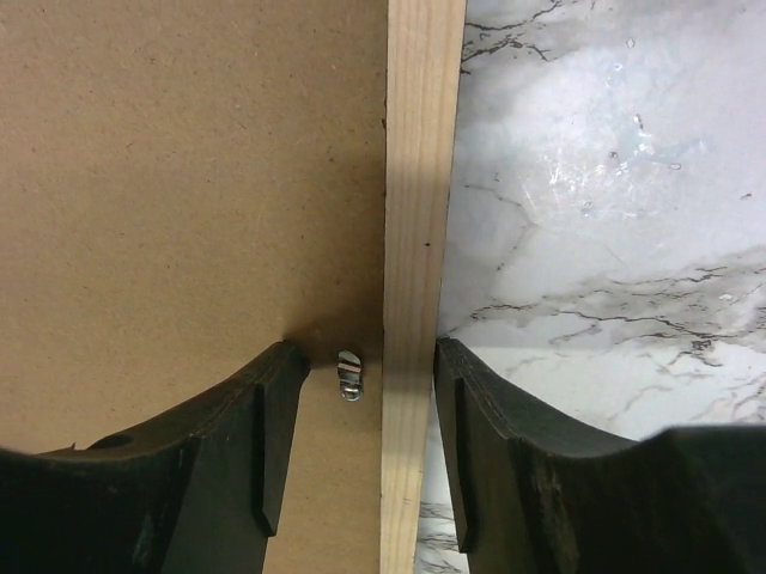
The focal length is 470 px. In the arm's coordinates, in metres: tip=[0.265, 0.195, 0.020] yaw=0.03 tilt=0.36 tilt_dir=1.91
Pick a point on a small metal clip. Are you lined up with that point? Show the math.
Small metal clip: pixel (350, 364)
Where the gripper would land: (368, 346)
Offset right in the picture ~ -0.006 m
Offset up in the picture ~ -0.007 m
Picture right, in the arm's axes = (cos(yaw), sin(yaw)) = (cos(0.03), sin(0.03)) = (1.000, 0.030)
Picture up, in the arm's axes = (-sin(yaw), cos(yaw)) = (-0.030, 1.000)
Move = offset right * picture right + offset up * picture up = -0.006 * (1.000, 0.030) + (-0.007) * (-0.030, 1.000) = (-0.006, -0.007) m
Target = tip + move = (0.265, 0.195) + (-0.006, -0.007) = (0.259, 0.188) m
Distance to move = sqrt((-0.006)**2 + (-0.007)**2) = 0.009 m
Lined up (within 0.02 m)? 0.009 < 0.02, so yes
